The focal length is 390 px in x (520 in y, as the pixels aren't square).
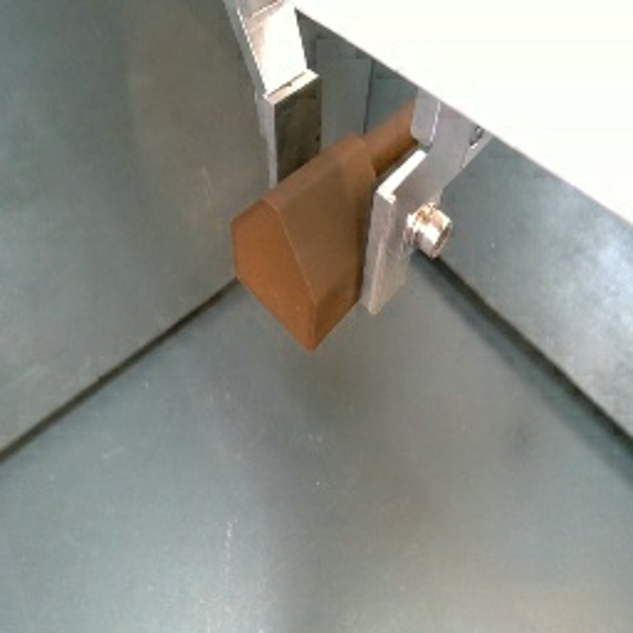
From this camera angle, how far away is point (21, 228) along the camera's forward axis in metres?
0.177

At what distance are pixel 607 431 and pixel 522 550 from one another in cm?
7.7

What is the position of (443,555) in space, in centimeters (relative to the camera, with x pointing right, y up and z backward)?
(6.2, -8.1, -17.6)

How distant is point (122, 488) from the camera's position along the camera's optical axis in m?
0.182

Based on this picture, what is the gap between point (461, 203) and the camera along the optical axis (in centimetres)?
24.1

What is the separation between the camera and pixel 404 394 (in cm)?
21.2

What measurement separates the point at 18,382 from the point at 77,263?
0.050 metres

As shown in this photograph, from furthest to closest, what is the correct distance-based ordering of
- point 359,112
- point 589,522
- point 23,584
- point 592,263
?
1. point 359,112
2. point 592,263
3. point 589,522
4. point 23,584

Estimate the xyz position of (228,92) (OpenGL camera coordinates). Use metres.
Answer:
(-0.046, 0.098, -0.223)

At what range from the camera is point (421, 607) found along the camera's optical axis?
166 millimetres

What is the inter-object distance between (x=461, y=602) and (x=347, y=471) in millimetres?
64

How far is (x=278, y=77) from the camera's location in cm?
13.2

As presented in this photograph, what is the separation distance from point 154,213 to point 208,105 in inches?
2.21

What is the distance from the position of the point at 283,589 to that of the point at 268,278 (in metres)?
0.105

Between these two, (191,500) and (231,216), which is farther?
(231,216)

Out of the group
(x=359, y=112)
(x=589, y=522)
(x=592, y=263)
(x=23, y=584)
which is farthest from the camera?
(x=359, y=112)

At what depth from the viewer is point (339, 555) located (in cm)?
17.4

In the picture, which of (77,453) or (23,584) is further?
(77,453)

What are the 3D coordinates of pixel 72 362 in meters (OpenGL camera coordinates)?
(-0.118, -0.016, -0.192)

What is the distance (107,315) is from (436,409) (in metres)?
0.177

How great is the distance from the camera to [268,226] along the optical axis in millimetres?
120

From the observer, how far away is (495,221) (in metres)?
0.230

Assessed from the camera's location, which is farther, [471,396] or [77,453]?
[471,396]
